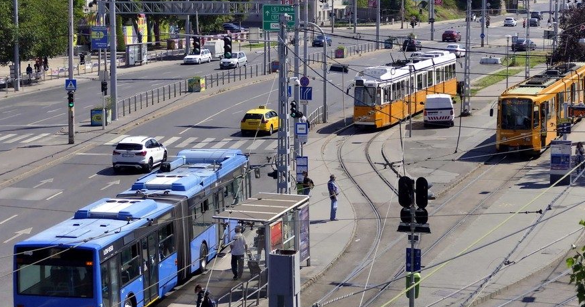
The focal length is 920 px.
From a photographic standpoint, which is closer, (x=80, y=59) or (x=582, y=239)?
(x=582, y=239)

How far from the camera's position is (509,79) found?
6823cm

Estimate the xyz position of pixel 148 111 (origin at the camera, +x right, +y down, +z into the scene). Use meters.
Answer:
(-8.39, -2.45, 53.98)

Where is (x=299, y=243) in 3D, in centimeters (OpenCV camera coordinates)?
(18, 223, 2295)

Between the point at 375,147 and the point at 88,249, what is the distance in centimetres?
2618

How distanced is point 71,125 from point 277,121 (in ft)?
35.6

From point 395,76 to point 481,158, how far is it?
30.7 ft

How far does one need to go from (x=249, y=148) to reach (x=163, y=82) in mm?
26028

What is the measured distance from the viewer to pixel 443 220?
96.2ft

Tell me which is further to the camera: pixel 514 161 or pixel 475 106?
pixel 475 106

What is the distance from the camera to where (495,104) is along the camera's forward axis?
54.2 meters

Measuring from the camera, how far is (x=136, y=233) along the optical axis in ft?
65.3

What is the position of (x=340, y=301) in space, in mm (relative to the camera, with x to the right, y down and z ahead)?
(1125, 3493, 21644)

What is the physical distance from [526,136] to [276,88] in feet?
96.3

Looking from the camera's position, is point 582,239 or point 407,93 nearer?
point 582,239

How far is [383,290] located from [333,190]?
8159mm

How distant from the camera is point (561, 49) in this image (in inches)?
2562

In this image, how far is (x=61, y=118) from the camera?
5244cm

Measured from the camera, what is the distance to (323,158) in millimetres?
40826

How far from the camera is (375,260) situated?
25.3 m

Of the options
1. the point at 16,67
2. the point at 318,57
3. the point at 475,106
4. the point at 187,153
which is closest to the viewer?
the point at 187,153

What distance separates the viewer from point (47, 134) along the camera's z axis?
46594 mm

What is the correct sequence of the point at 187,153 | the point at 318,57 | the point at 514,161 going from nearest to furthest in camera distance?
the point at 187,153 < the point at 514,161 < the point at 318,57
